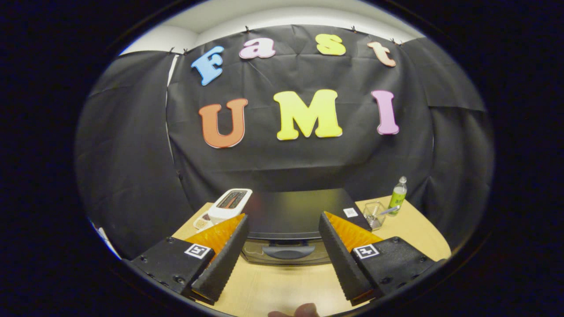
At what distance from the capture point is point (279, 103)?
0.69m

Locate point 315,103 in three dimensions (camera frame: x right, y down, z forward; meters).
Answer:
(0.154, -0.339, 0.673)

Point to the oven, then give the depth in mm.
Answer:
(290, 220), 303 mm

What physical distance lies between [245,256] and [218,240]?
12.37 inches

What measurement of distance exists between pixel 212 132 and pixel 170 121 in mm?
406

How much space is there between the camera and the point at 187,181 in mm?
793

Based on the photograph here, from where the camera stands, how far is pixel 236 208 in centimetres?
40.4

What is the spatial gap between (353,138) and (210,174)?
843mm

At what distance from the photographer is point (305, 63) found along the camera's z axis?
2.026 ft

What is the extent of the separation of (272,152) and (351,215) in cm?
53.7

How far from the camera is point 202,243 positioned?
0.07m

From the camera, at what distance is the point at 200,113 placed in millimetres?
712

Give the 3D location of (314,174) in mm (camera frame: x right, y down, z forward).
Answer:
(149, 82, 735)

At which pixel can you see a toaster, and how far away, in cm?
(230, 204), 42.2 cm

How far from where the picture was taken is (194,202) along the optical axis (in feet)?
2.71

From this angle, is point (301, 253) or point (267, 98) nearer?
point (301, 253)

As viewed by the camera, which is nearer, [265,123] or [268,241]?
[268,241]

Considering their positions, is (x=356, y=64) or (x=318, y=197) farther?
(x=356, y=64)

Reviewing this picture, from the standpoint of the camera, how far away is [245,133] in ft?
2.38
